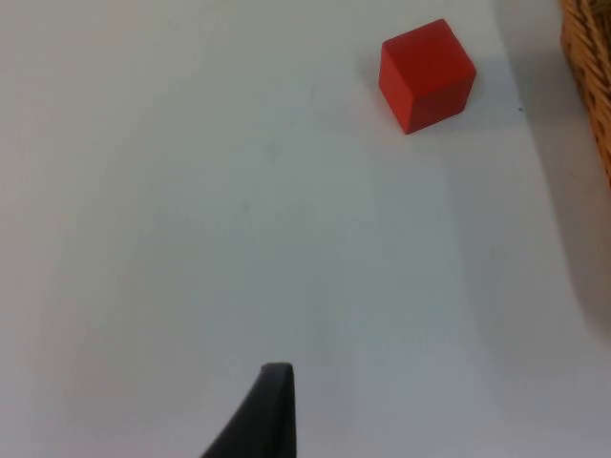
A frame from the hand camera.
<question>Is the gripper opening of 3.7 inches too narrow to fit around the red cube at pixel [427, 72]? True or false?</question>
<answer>False.</answer>
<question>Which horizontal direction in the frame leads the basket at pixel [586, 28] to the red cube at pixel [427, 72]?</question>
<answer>Left.</answer>
